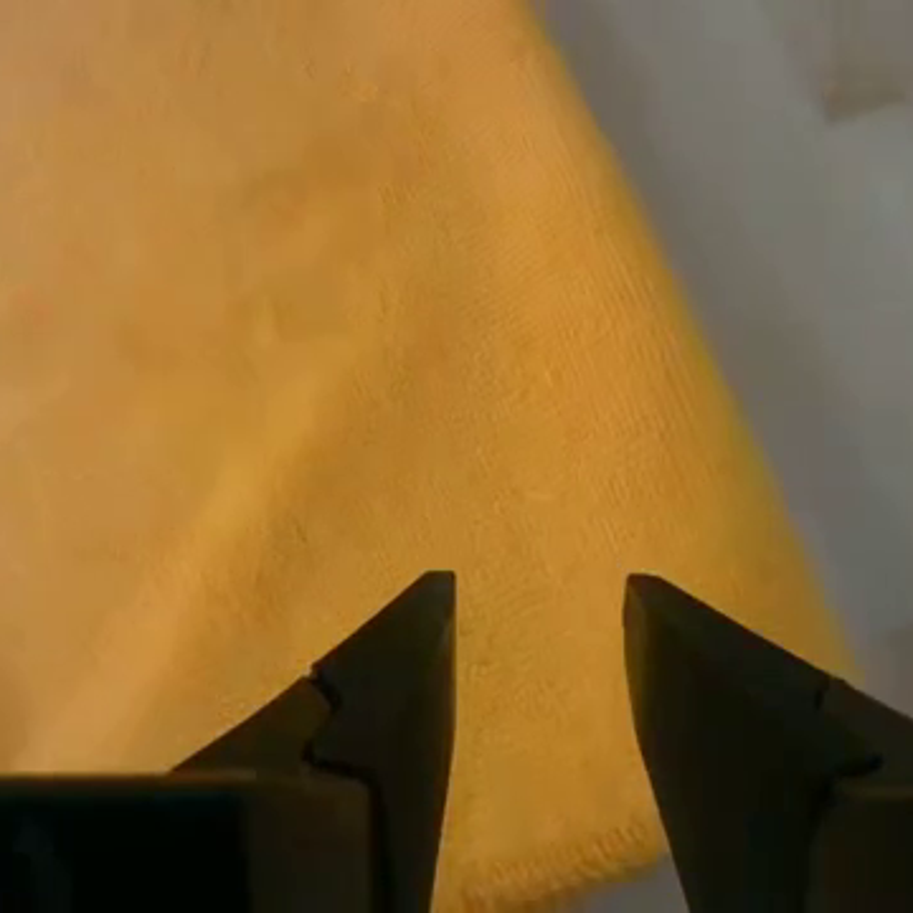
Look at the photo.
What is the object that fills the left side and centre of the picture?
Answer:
A yellow-orange cloth.
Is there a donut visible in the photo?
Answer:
No, there is not.
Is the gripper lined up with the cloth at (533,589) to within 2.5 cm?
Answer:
Yes
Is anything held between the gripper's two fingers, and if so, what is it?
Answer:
The gripper does not appear to be holding anything, as its fingers are open.
